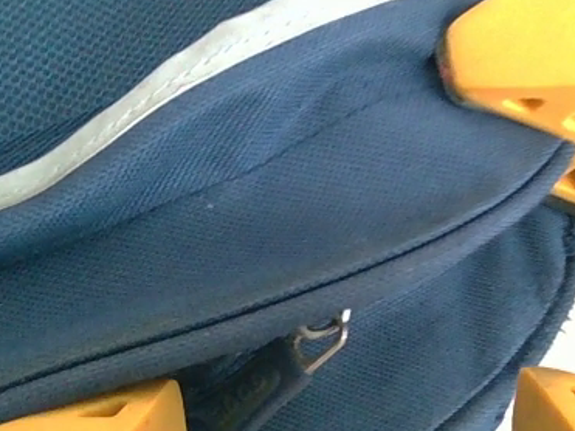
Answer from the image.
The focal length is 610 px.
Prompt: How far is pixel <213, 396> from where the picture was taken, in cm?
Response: Approximately 10.2 cm

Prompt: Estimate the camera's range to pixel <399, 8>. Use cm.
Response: Approximately 10.6 cm

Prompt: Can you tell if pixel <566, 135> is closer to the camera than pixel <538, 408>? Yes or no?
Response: No

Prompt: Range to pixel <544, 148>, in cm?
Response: Approximately 11.1 cm

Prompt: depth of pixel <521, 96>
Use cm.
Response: Approximately 10.2 cm

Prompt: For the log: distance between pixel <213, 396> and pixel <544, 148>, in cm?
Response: Approximately 7.4 cm

